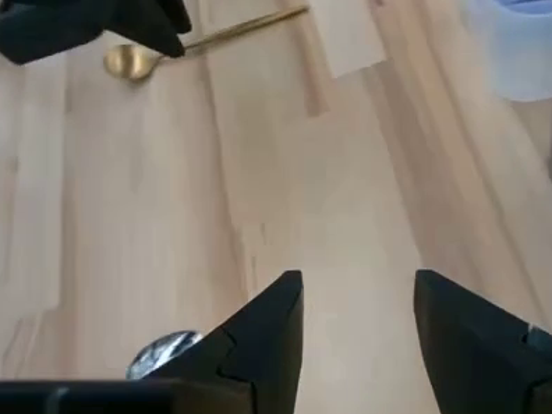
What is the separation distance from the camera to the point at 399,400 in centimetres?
23.5

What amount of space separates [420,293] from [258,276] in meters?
0.20

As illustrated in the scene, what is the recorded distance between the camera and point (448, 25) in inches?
12.31

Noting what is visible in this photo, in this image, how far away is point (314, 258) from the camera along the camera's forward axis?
28.2cm

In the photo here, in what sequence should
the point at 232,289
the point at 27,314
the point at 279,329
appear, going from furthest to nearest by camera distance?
the point at 27,314 → the point at 232,289 → the point at 279,329

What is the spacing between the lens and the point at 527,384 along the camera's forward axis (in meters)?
0.06

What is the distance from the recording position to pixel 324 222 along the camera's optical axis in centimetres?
28.9

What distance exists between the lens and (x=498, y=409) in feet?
0.21

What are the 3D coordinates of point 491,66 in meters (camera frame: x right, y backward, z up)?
(0.137, -0.274, 0.090)

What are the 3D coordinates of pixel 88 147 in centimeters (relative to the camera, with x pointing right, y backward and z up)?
(-15.3, -38.8, 4.9)

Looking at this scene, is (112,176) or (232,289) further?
(112,176)

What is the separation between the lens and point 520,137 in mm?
264

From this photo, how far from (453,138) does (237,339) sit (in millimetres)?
249

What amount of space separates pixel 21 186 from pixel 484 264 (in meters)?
0.37

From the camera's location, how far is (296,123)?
326 mm

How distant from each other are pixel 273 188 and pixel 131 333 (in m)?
0.13

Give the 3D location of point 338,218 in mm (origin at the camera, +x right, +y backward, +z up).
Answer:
(40, -287, -7)

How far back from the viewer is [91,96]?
16.22 inches

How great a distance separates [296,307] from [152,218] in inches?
10.64

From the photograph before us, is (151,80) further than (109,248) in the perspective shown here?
Yes

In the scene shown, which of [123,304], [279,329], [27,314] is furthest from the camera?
[27,314]

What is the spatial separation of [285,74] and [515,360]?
1.023ft

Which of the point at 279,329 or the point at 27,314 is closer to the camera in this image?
the point at 279,329
